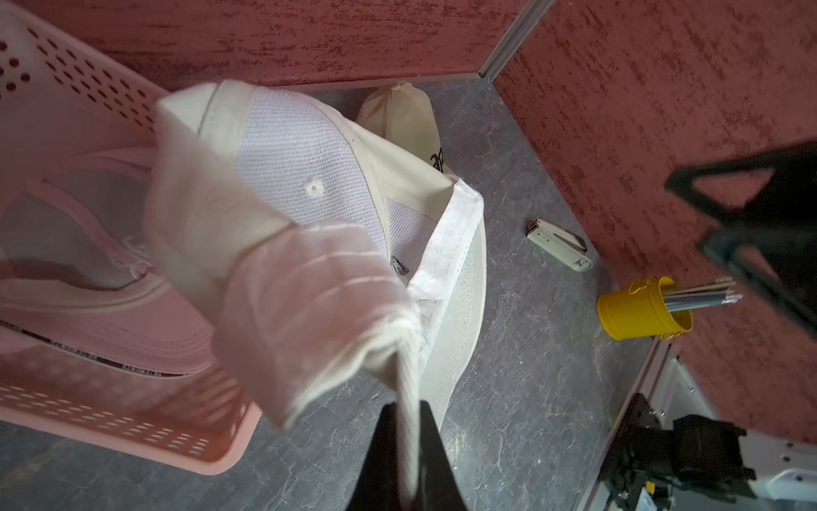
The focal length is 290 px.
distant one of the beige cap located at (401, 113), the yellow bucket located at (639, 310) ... The yellow bucket
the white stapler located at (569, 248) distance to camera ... 58.6 centimeters
